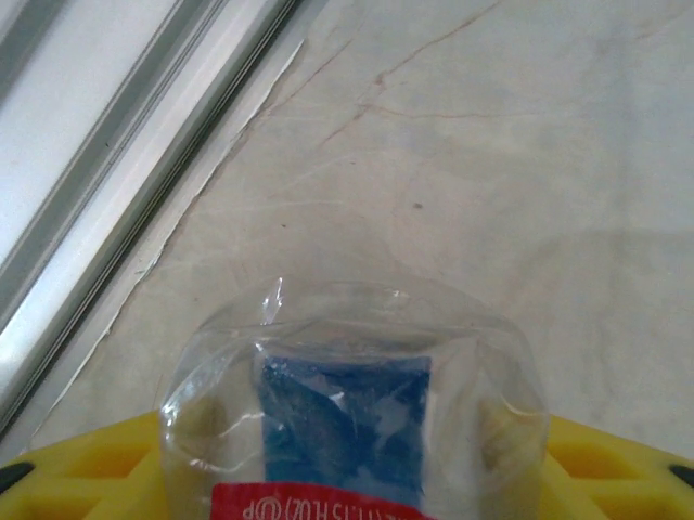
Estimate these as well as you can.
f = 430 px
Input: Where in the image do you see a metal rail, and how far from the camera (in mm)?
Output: (98,163), 110 millimetres
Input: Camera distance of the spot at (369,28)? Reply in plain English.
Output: That's 114 millimetres.
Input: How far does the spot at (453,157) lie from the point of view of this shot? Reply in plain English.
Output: It's roughly 123 millimetres from the lens.
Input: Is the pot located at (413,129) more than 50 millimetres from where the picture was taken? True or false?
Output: I don't see the pot anywhere in the frame.
